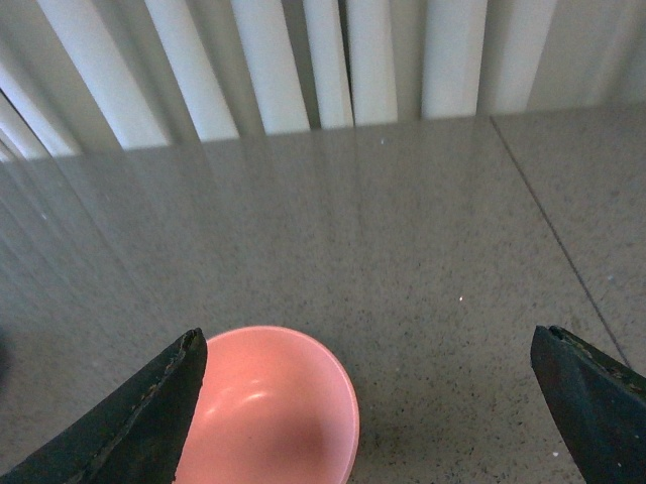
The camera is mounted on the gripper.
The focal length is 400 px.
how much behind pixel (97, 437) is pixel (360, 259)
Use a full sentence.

Depth-wise, pixel (360, 259) exceeds pixel (97, 437) by 13.1 inches.

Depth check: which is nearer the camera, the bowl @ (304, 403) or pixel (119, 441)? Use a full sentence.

Measured from the camera, the closer of the bowl @ (304, 403) and pixel (119, 441) is pixel (119, 441).

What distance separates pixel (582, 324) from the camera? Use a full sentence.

Pixel (582, 324) appears at a camera distance of 12.2 inches.

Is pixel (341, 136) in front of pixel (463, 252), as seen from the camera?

No

